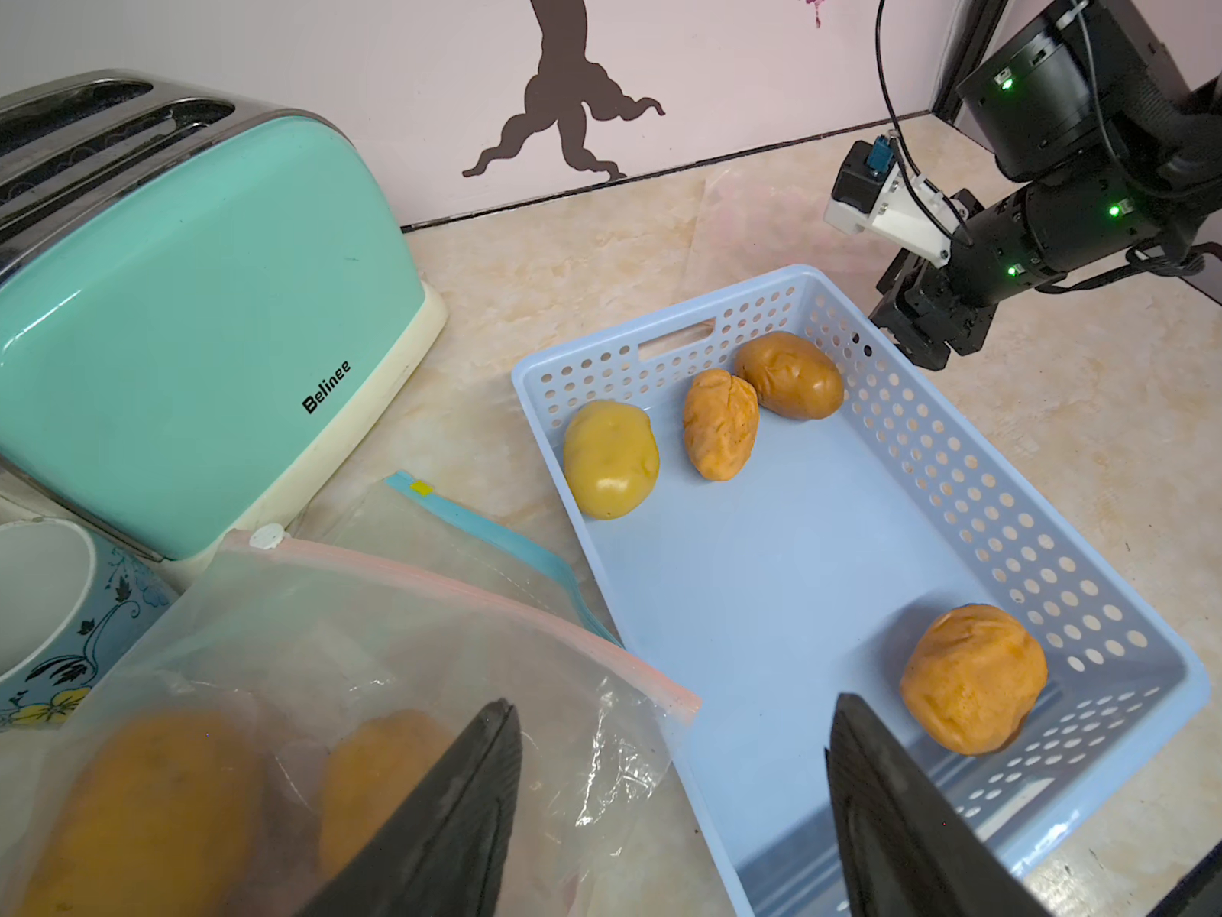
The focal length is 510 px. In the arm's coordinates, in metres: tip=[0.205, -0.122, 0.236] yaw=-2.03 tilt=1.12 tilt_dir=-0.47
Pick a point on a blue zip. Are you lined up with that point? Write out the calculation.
Blue zip: at (483, 533)
Going straight down, the gripper lands at: (658, 812)
Offset right in the image ≈ -0.120 m
Offset up in the image ≈ 0.148 m
Image right, in the arm's axes = (cos(yaw), sin(yaw)) = (cos(-2.03), sin(-2.03)) = (-0.443, -0.896)
Image up, in the arm's axes = (-sin(yaw), cos(yaw)) = (0.896, -0.443)
Move = offset right × image right + offset up × image up = -0.120 × (-0.443, -0.896) + 0.148 × (0.896, -0.443) = (0.186, 0.042) m
Goal = tip + move = (0.205, -0.122) + (0.186, 0.042) = (0.391, -0.080) m
Distance to move = √(0.186² + 0.042²) = 0.191 m
Lined up (within 0.02 m)? 0.191 ≥ 0.02, so no
